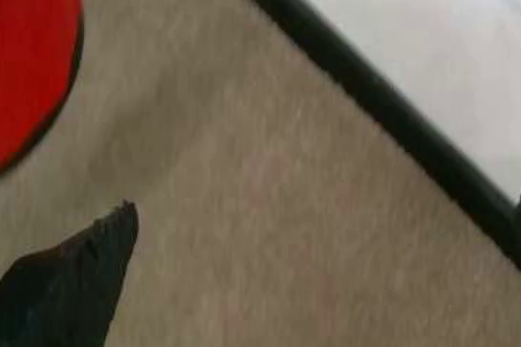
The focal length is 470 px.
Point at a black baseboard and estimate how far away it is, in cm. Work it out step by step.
Location: (368, 82)
Edge pixels: (325, 71), (351, 45)
Size in pixels = √((351 - 325)² + (71 - 45)²) = 37 px
Real size ≈ 4.4 cm
Depth = focal length × real size / size in pixels = 470 × 4.4 / 37 = 55.9 cm
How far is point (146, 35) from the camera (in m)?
0.57
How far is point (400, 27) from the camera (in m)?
0.46
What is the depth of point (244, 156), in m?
0.54
